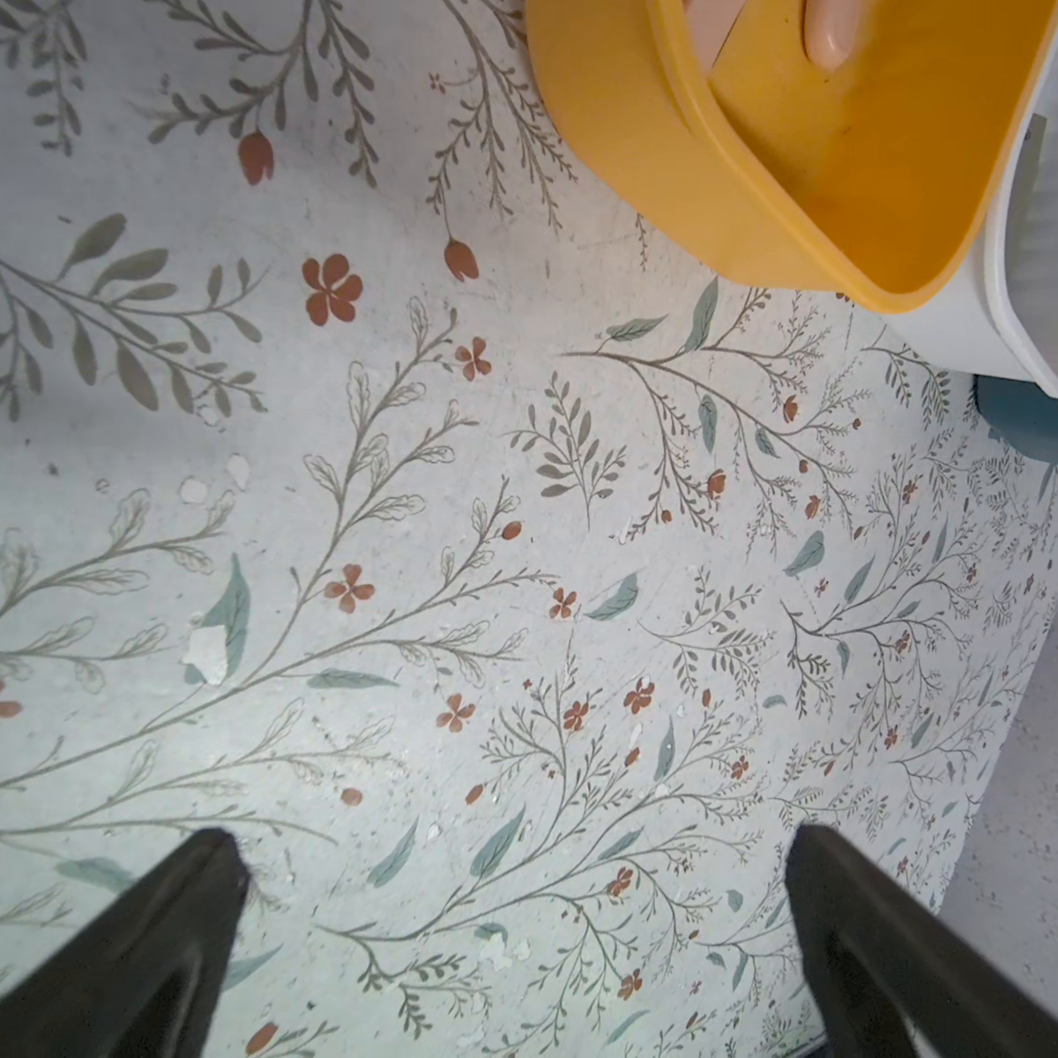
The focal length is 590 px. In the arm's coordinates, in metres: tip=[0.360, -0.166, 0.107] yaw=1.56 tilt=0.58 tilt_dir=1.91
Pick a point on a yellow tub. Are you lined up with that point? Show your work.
Yellow tub: at (820, 182)
Where the gripper would land: (351, 621)
Error right in the image ≈ 0.192 m
Error up in the image ≈ 0.131 m
Image right, in the arm's axes = (cos(yaw), sin(yaw)) = (cos(1.56), sin(1.56)) = (0.011, 1.000)
Image up, in the arm's axes = (-sin(yaw), cos(yaw)) = (-1.000, 0.011)
Move = error right × image right + error up × image up = 0.192 × (0.011, 1.000) + 0.131 × (-1.000, 0.011) = (-0.129, 0.193) m
Goal = tip + move = (0.360, -0.166) + (-0.129, 0.193) = (0.231, 0.027) m
Distance to move = √((-0.129)² + 0.193²) = 0.232 m
Lined up (within 0.02 m)? 0.232 ≥ 0.02, so no
